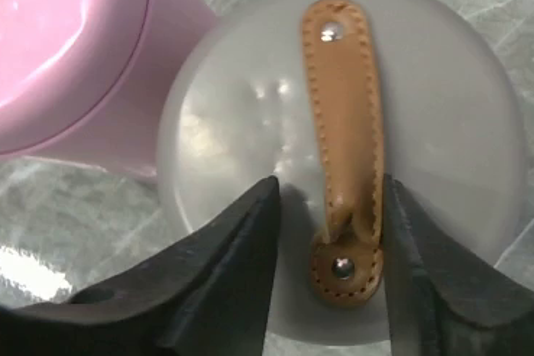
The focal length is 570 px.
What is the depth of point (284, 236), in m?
0.150
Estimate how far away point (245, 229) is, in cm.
11.1
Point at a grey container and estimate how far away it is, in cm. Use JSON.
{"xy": [453, 112], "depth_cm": 15.5}
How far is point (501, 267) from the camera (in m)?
0.302
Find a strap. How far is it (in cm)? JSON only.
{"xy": [346, 126], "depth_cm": 14.6}
